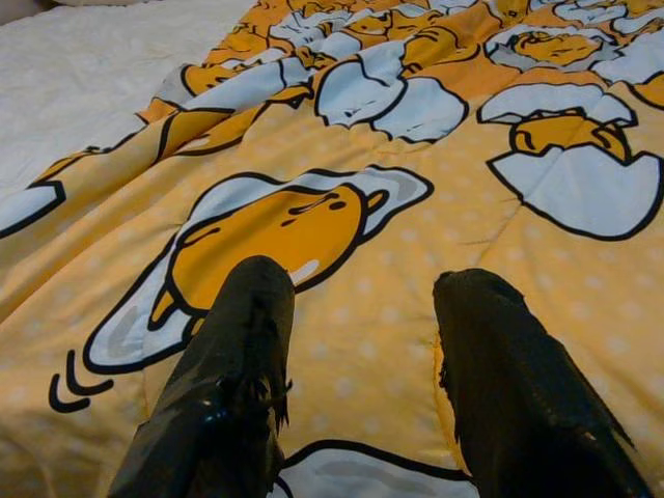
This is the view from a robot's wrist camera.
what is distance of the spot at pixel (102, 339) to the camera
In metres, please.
approx. 0.276 m

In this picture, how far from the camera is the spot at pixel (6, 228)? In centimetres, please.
approx. 30.9 cm

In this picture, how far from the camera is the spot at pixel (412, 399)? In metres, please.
approx. 0.228 m

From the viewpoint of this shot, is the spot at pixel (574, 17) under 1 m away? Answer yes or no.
yes

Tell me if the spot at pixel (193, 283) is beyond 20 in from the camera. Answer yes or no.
no

